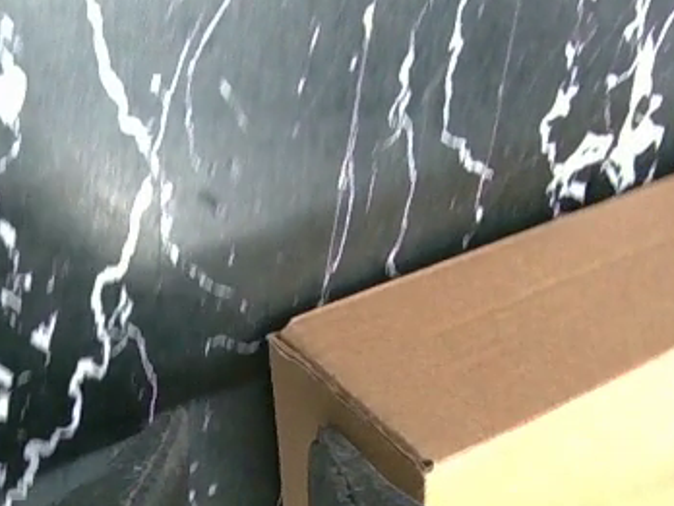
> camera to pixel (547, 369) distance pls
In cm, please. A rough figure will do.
15
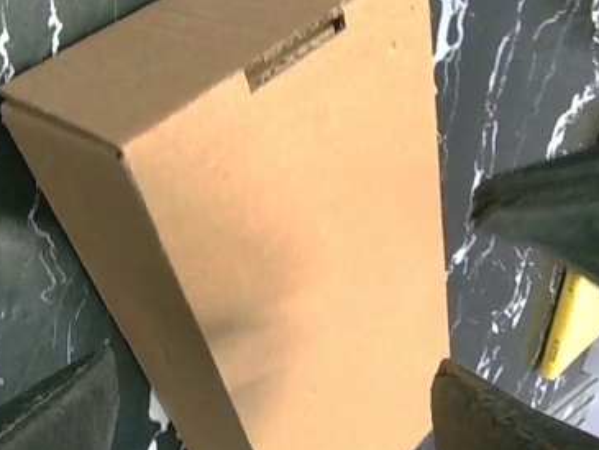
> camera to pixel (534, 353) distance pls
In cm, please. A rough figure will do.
51
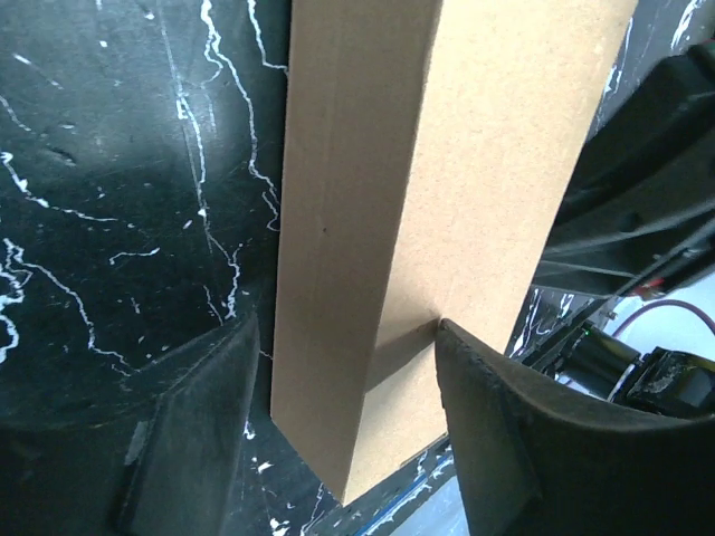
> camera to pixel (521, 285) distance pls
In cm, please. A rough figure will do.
18
